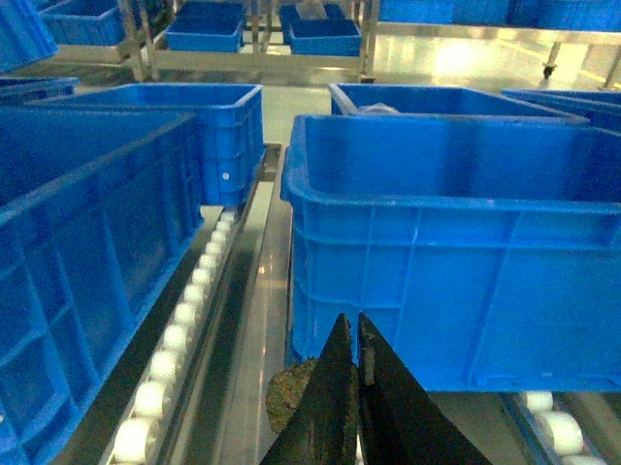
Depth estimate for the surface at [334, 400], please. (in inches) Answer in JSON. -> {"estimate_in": 2.9}
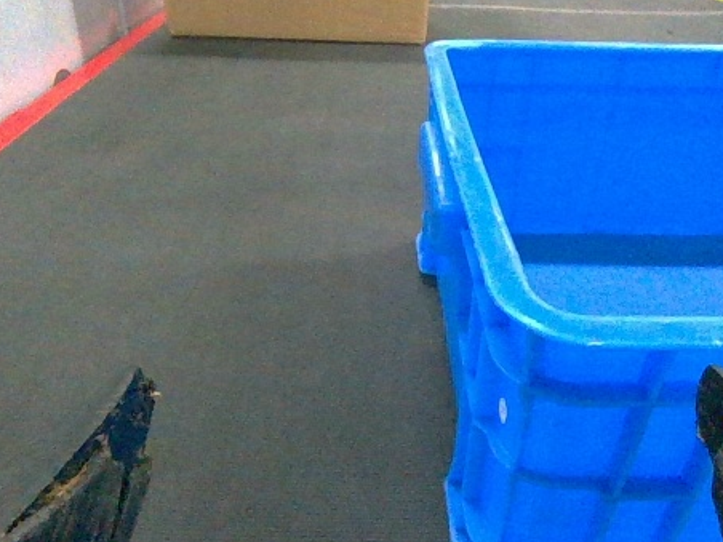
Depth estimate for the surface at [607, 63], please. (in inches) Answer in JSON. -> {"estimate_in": 17.9}
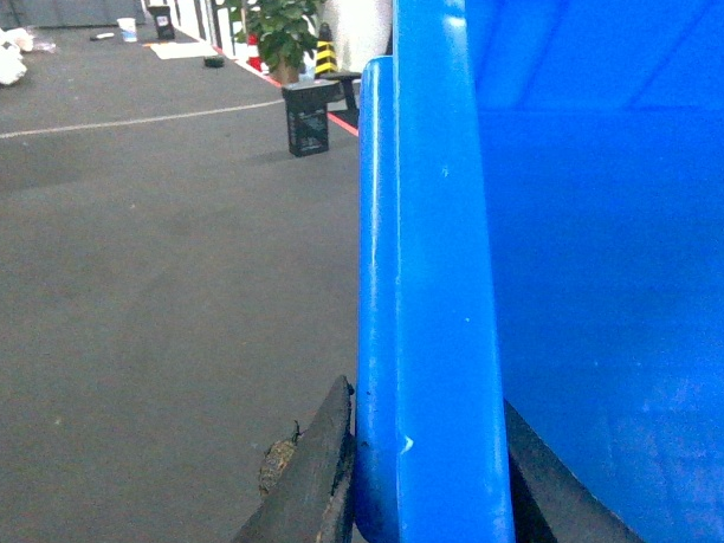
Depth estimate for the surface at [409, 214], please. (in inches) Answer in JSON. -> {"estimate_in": 3.1}
